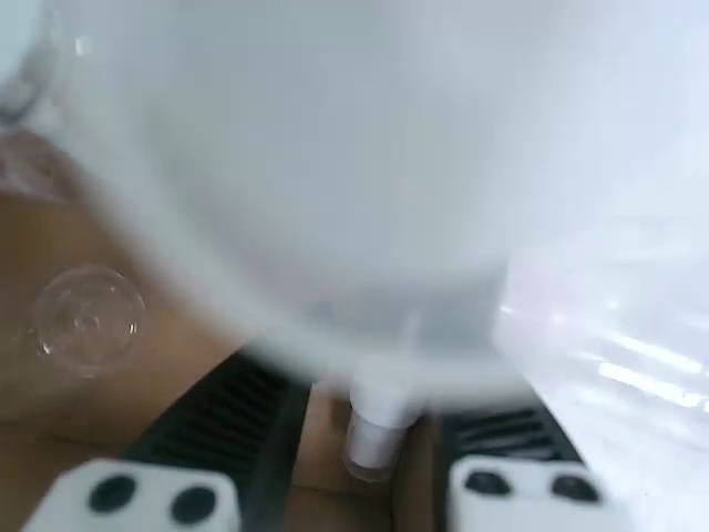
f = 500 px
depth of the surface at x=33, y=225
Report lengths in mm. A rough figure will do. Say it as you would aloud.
one hundred sixty-eight millimetres
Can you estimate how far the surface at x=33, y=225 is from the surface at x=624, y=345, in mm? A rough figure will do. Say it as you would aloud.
two hundred three millimetres
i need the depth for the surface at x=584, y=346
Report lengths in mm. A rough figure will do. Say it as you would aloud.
one hundred seventy millimetres
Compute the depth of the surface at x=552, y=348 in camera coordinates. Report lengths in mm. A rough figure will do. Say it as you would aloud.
one hundred sixty-nine millimetres
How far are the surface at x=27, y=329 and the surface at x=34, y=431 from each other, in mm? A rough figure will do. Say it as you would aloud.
thirty-seven millimetres
